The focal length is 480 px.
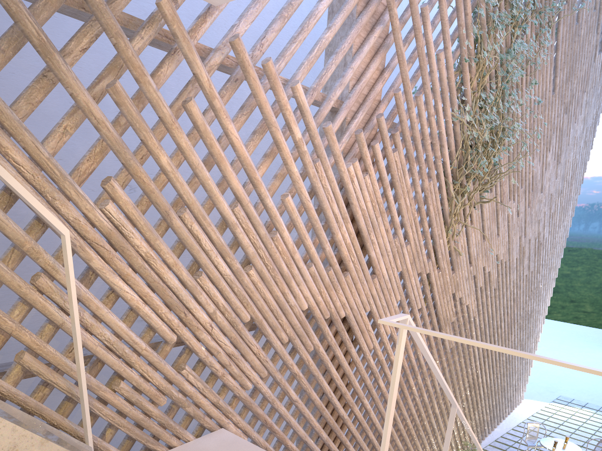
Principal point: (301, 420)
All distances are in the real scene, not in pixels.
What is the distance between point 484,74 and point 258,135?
177cm

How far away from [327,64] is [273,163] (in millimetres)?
1913

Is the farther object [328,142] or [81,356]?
[328,142]

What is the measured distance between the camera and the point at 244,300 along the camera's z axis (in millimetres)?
1570

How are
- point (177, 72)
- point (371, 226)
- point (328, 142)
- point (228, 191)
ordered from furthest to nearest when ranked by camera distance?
point (228, 191) → point (177, 72) → point (371, 226) → point (328, 142)

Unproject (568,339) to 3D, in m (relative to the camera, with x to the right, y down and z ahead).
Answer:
(5.69, -1.72, 10.29)

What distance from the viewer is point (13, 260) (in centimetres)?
104

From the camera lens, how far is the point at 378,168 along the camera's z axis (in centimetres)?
201

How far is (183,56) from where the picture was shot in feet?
4.01

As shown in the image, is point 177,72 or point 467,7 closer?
point 467,7

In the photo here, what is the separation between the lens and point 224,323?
1524 mm

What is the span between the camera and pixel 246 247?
1.51 metres

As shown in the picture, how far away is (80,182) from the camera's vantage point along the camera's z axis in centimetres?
111

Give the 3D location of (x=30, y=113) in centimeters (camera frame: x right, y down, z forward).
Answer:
(-56, -63, 99)

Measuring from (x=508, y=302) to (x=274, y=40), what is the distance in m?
2.72

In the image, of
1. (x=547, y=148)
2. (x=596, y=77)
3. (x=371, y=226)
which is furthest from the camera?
(x=596, y=77)

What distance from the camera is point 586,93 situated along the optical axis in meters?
4.34

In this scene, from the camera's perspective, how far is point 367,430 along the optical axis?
2.65m

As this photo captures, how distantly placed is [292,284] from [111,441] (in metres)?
2.02

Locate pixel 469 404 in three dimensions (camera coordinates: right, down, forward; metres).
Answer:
(1.48, -0.14, 4.24)

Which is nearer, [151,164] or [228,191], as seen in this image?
[151,164]

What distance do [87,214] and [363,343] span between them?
146 centimetres

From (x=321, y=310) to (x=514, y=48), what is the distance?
2.12 metres
